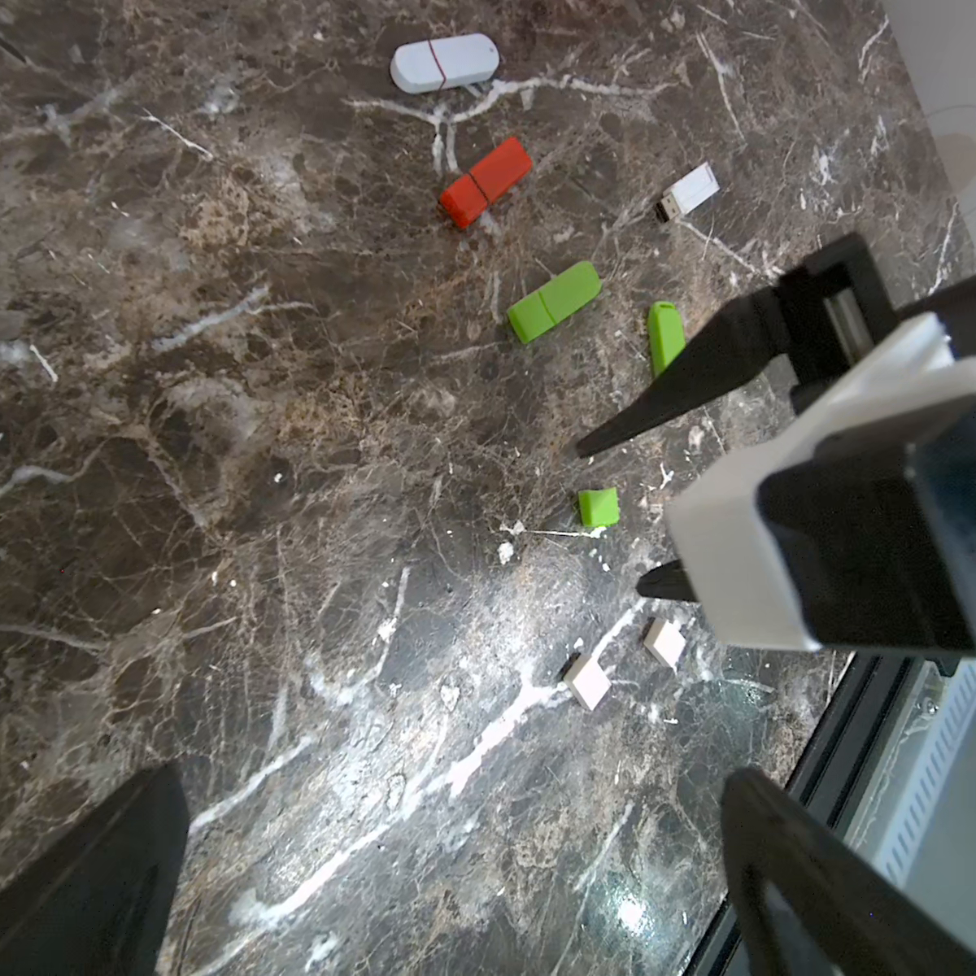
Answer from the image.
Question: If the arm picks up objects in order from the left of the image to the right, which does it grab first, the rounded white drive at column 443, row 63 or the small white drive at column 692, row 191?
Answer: the rounded white drive

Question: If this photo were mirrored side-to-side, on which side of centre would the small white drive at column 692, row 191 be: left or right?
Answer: left

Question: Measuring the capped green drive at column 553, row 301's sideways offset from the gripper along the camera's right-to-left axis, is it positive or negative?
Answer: negative

